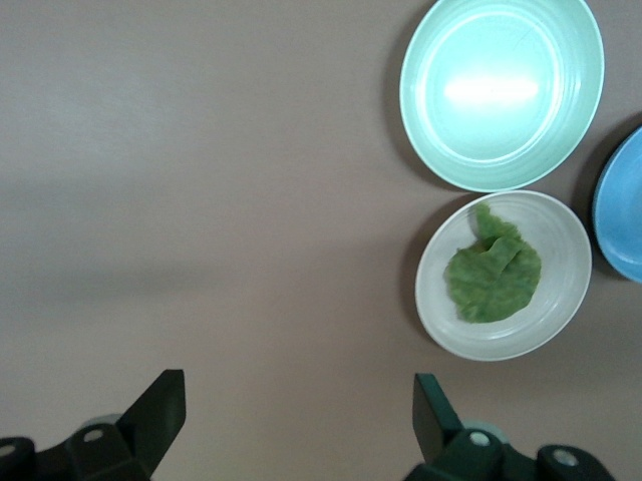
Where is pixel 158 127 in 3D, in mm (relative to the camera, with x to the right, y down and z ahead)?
(-160, -114, 375)

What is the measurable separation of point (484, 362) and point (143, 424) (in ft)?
1.476

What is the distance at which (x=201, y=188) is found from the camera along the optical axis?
1.296ft

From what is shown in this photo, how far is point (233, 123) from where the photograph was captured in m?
0.380

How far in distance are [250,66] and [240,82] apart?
0.018m

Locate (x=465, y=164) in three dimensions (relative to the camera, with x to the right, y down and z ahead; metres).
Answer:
(0.146, -0.082, 0.398)

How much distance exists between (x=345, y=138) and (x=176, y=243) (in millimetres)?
207

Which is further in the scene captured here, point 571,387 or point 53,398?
point 571,387

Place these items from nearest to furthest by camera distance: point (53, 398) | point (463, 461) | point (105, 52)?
point (463, 461), point (105, 52), point (53, 398)

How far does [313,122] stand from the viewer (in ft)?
1.266

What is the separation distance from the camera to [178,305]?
42.8 cm

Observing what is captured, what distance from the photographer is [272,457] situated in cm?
49.5

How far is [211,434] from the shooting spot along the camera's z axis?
1.569 ft

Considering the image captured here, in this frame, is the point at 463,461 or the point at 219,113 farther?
the point at 219,113

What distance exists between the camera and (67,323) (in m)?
0.425

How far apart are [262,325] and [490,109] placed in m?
0.333

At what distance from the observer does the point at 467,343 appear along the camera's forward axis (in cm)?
45.4
